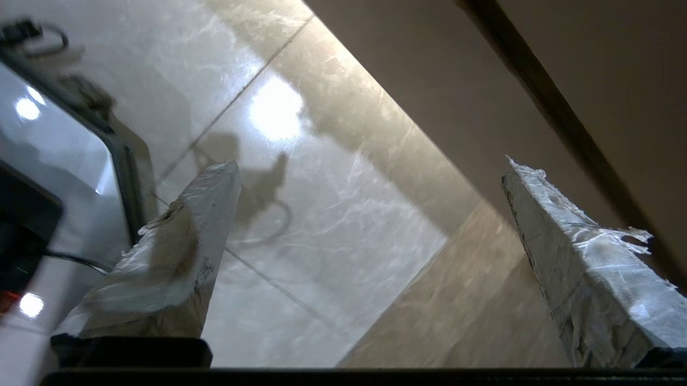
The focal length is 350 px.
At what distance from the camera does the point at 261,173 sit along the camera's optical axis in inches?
28.60

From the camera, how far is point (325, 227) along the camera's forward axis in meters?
0.787

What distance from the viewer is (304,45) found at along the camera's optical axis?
69.9 centimetres

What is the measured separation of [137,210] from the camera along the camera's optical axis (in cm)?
47.5

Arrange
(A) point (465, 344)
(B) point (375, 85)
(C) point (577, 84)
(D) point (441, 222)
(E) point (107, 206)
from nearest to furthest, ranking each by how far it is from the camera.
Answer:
1. (C) point (577, 84)
2. (E) point (107, 206)
3. (A) point (465, 344)
4. (B) point (375, 85)
5. (D) point (441, 222)

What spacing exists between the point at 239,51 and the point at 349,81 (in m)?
0.229

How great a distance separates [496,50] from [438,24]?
6.0 cm

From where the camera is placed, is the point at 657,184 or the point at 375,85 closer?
the point at 657,184

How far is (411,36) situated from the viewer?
352 millimetres

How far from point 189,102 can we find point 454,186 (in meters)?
0.625

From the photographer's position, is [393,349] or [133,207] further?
[393,349]

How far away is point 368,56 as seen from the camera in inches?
18.63

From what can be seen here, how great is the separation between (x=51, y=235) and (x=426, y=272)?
2.382 ft

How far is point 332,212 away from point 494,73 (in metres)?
0.528

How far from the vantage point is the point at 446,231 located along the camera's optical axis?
86.8 centimetres

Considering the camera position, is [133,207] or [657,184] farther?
[133,207]

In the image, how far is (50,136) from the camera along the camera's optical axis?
406 millimetres

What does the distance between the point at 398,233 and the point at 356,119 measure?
0.292m

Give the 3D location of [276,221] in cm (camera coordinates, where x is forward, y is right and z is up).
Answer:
(75.5, -15.3, -6.1)

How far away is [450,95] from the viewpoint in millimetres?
391

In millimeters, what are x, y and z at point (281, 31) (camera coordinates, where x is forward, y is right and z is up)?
(683, -128, 325)

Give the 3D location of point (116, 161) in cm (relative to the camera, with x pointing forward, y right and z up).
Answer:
(43.0, -28.9, 4.1)

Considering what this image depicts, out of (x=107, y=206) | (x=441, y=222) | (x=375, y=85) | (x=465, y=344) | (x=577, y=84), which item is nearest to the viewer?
(x=577, y=84)
